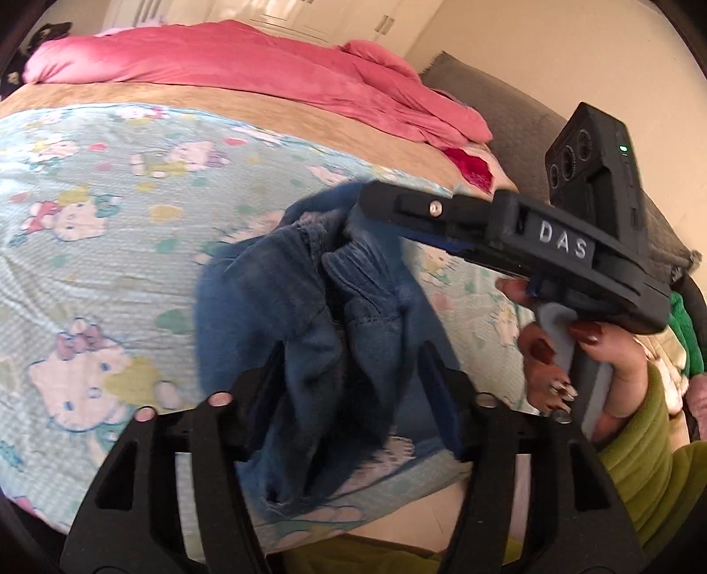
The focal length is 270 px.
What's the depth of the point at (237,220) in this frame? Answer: 24.8 cm
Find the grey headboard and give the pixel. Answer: (522,115)
